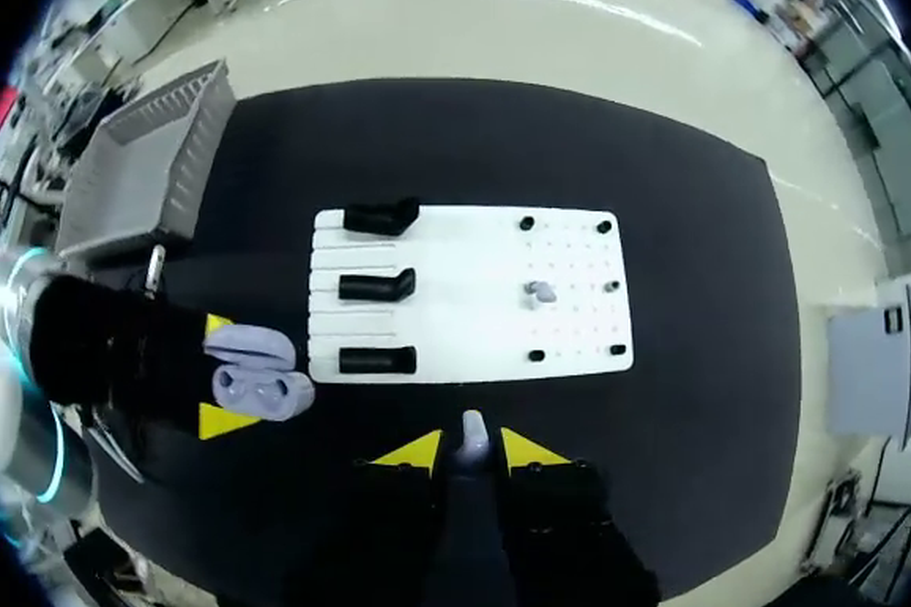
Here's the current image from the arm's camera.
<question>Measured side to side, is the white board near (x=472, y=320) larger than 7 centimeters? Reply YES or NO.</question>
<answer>YES</answer>
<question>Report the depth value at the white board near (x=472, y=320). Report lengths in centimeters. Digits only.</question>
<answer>28.5</answer>
